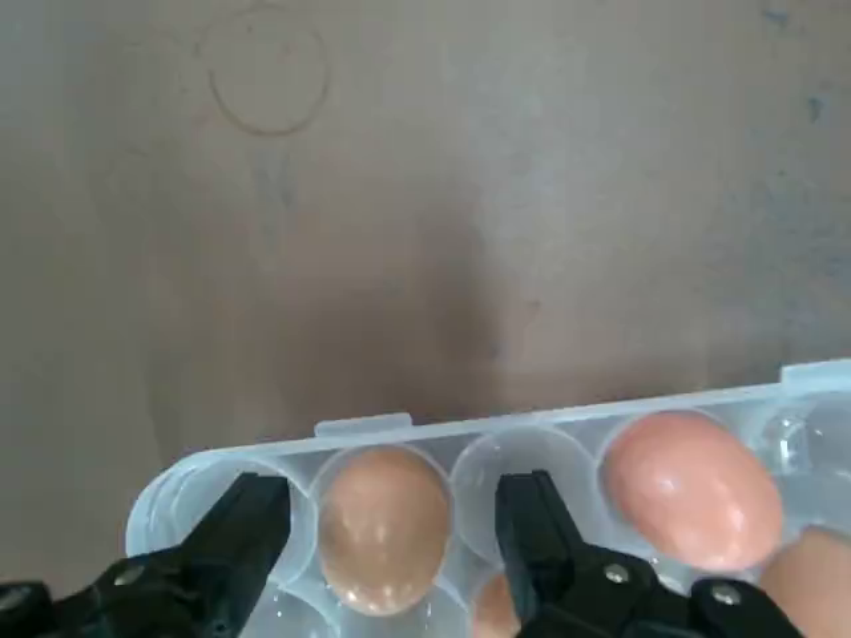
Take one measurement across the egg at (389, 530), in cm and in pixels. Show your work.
Physical size: about 4.1 cm
Opposite edges: (318, 535), (451, 526)
Size in pixels = sqrt((451 - 318)^2 + (535 - 526)^2) = 133 px
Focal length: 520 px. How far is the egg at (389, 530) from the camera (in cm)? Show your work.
Distance from the camera = focal length * physical size / size in pixels = 520 * 4.1 / 133 = 16.0 cm
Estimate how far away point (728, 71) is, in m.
0.173
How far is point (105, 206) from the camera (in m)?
0.187
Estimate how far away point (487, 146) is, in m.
0.179
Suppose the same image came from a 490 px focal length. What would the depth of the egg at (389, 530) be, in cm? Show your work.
Distance from the camera = focal length * physical size / size in pixels = 490 * 4.1 / 133 = 15.1 cm
